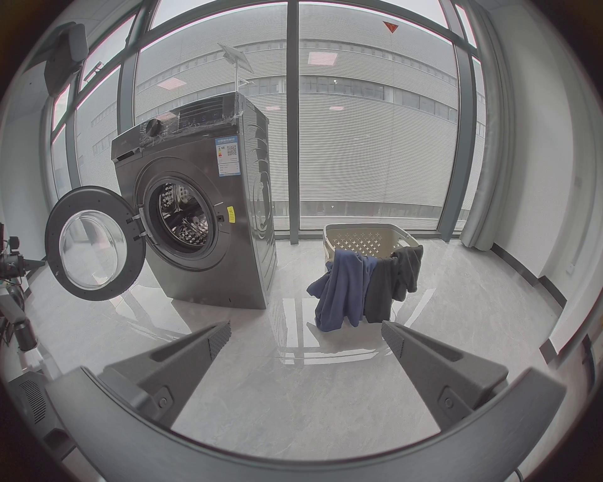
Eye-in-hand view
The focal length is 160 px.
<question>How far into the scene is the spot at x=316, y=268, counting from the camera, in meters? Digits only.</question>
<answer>1.027</answer>
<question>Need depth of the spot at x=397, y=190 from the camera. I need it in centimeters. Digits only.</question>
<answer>124.3</answer>
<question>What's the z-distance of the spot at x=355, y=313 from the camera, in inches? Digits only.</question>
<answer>22.7</answer>
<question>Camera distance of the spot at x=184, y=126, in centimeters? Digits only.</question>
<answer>34.6</answer>
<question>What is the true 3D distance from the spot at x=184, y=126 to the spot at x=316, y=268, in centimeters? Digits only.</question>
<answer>95.5</answer>
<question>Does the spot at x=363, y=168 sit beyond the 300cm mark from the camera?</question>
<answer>no</answer>
